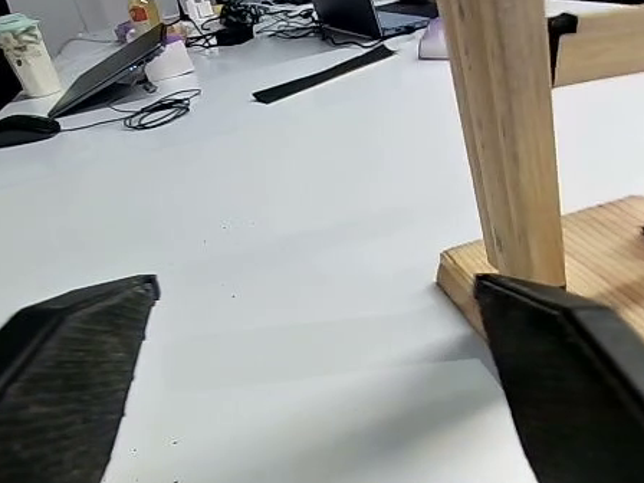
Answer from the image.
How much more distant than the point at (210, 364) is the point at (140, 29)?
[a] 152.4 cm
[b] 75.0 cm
b
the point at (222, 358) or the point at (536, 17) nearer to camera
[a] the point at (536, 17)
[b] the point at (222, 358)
a
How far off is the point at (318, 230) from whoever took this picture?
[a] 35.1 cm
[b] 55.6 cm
a
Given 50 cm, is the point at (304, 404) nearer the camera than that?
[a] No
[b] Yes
b
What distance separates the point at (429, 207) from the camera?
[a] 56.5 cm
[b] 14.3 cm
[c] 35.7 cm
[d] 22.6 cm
c
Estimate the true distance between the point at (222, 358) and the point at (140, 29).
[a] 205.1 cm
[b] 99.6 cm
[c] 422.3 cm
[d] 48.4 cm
b
